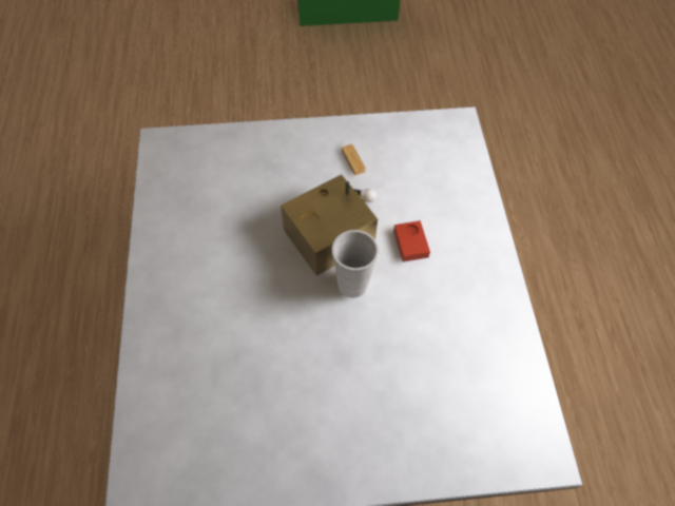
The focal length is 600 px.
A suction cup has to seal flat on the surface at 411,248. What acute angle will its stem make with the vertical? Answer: 1°.
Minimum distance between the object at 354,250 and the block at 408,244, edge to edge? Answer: 6.8 centimetres.
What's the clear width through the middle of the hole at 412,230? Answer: 2.3 centimetres.
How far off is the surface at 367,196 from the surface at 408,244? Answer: 11.8 centimetres.
